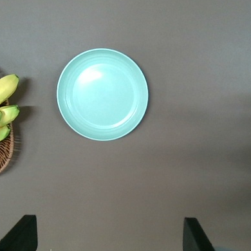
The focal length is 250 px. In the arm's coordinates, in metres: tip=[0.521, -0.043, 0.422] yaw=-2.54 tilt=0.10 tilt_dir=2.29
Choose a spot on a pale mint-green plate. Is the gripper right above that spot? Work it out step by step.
Pale mint-green plate: pixel (103, 94)
Spot straight below the gripper: (119, 130)
Error right in the picture: about -0.035 m
Error up in the picture: about 0.082 m
Picture right, in the arm's axes = (cos(yaw), sin(yaw)) = (cos(-2.54), sin(-2.54)) = (-0.824, -0.566)
Picture up, in the arm's axes = (-sin(yaw), cos(yaw)) = (0.566, -0.824)
Move = error right * picture right + error up * picture up = -0.035 * (-0.824, -0.566) + 0.082 * (0.566, -0.824) = (0.075, -0.048) m
Goal = tip + move = (0.521, -0.043) + (0.075, -0.048) = (0.596, -0.091) m
Distance to move = sqrt(0.075^2 + (-0.048)^2) = 0.089 m
Lined up (within 0.02 m)? 0.089 >= 0.02, so no
